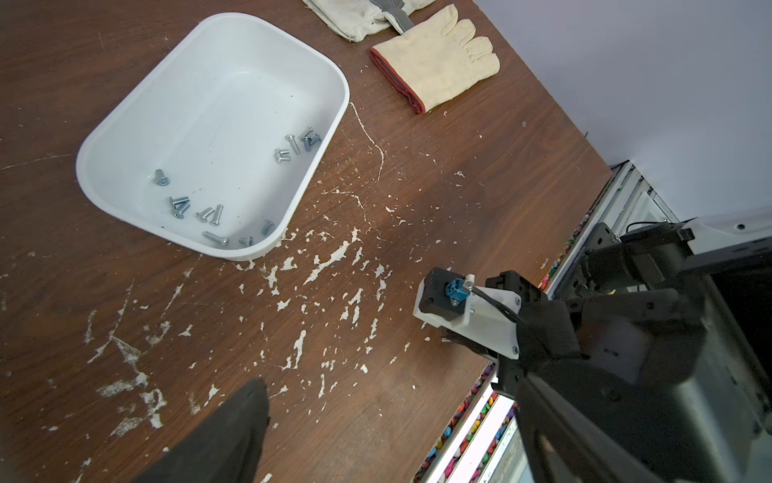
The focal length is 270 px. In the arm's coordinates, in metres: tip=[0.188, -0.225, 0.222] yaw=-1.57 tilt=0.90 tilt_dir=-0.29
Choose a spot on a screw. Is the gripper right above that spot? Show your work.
Screw: pixel (213, 237)
Going straight down, the gripper lands at: (321, 366)
Gap right in the picture ~ -0.118 m
Gap up in the picture ~ 0.114 m
Picture right, in the arm's axes = (cos(yaw), sin(yaw)) = (cos(-1.57), sin(-1.57)) = (0.001, -1.000)
Picture up, in the arm's axes = (-sin(yaw), cos(yaw)) = (1.000, 0.001)
Move = gap right * picture right + gap up * picture up = -0.118 * (0.001, -1.000) + 0.114 * (1.000, 0.001) = (0.114, 0.118) m
Goal = tip + move = (0.188, -0.225) + (0.114, 0.118) = (0.302, -0.107) m
Distance to move = sqrt(0.114**2 + 0.118**2) = 0.164 m
Lined up (within 0.02 m)? 0.164 >= 0.02, so no
